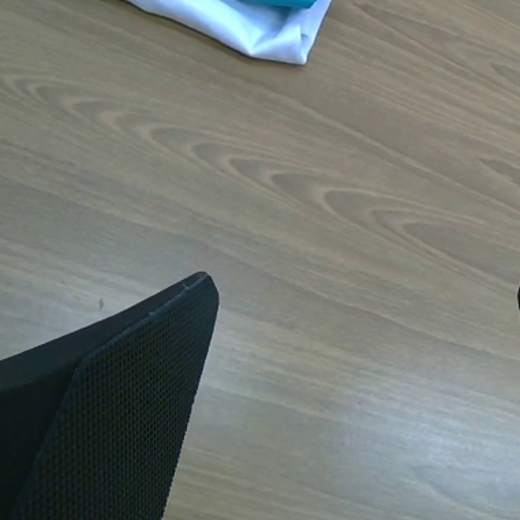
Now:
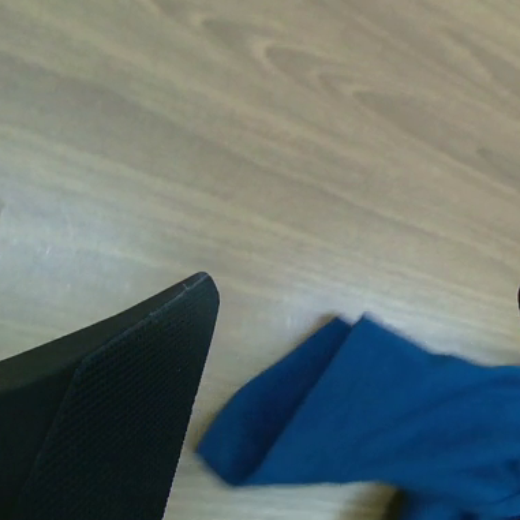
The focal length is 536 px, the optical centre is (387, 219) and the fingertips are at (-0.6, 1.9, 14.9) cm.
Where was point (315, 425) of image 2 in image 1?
out of view
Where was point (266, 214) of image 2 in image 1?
[326, 341]
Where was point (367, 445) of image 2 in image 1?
out of view
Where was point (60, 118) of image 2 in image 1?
[157, 267]
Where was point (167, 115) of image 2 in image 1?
[242, 258]
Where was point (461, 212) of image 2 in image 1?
[512, 330]
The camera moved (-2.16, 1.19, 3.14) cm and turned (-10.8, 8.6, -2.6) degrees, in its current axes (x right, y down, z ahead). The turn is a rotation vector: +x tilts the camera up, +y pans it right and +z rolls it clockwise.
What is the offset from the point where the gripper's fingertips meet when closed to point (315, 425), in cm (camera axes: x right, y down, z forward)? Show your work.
Match in image 1: out of view, so can't triangulate
Estimated depth ≈ 25.5 cm
Right of the camera = (x - centre x) × depth / focal length = (315 - 387) × 25.5 / 536 = -3.4 cm
Down from the camera = (y - centre y) × depth / focal length = (425 - 219) × 25.5 / 536 = 9.8 cm
Offset = (right, down, depth) - fingertips = (-3.4, 9.8, 25.5) - (-0.6, 1.9, 14.9) = (-2.8, 7.9, 10.6) cm
Between the fingers? no
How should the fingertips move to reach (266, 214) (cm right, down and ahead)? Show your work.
Match in image 1: (326, 341)
Lens distortion: small
Corrected for the turn = (326, 341) rotated by (10.8, -8.6, 2.6) degrees = (242, 235)
Shift in x = 242 - 266 = -24 px
Pixels from centre = 242 - 387 = -145 px
Depth = (focal length × move right - pixels from centre × move ahead) / shift = (536 × (-2.16) - (-145) × 3.14) / (-24) = (-1157.76 - (-455.3)) / (-24) = -702.46 / (-24) = 29.3 cm
Right of the camera = (x - centre x) × depth / focal length = (266 - 387) × 29.3 / 536 = -6.6 cm
Down from the camera = (y - centre y) × depth / focal length = (214 - 219) × 29.3 / 536 = -0.3 cm
Offset = (right, down, depth) - fingertips = (-6.6, -0.3, 29.3) - (-0.6, 1.9, 14.9) = (-6.0, -2.2, 14.4) cm
Between the fingers? no
